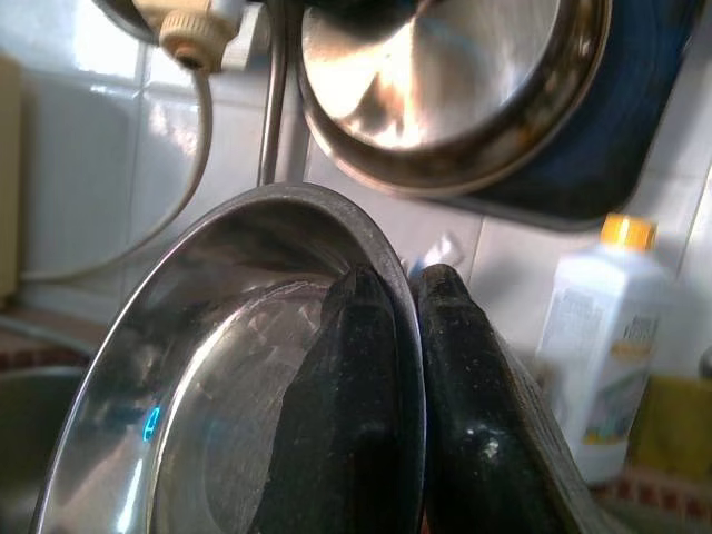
Would you say the surface at 97,152 or the surface at 304,87 is farther from the camera? Answer: surface at 97,152
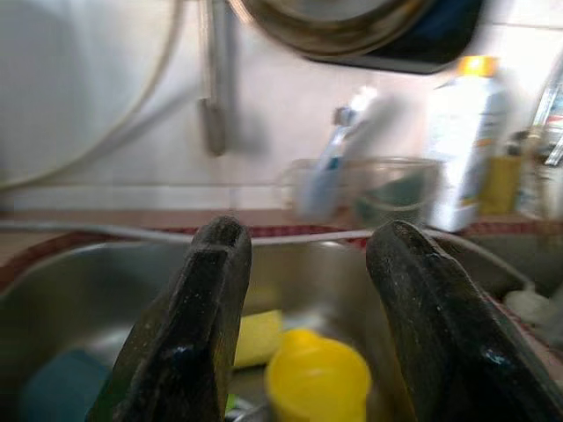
Would you say the surface at 458,178 or the surface at 334,358 is farther from the camera? Answer: surface at 458,178
